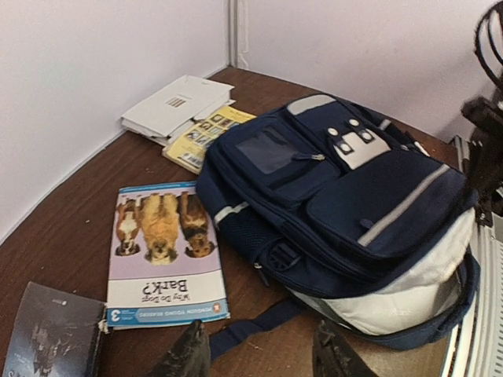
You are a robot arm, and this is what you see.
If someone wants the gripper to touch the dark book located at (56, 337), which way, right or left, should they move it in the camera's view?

left

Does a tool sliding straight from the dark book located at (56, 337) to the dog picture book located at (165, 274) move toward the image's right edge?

yes

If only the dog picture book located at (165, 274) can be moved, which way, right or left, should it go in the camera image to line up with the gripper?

right

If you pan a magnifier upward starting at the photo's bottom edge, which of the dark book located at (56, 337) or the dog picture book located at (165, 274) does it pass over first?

the dark book

